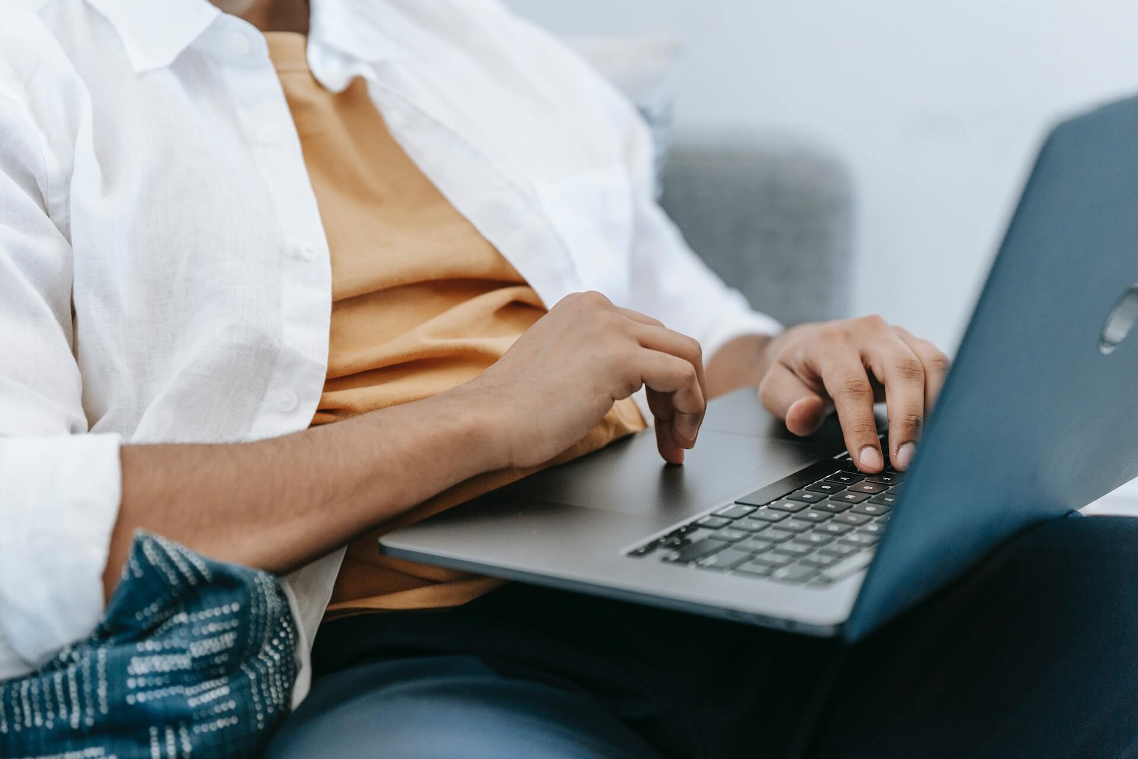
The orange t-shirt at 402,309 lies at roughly 48 in from the camera.
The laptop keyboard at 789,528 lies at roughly 37 in from the camera.
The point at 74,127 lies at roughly 44 in from the camera.
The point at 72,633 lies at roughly 36 in from the camera.
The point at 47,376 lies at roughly 40 in from the camera.
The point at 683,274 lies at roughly 62 in from the camera.
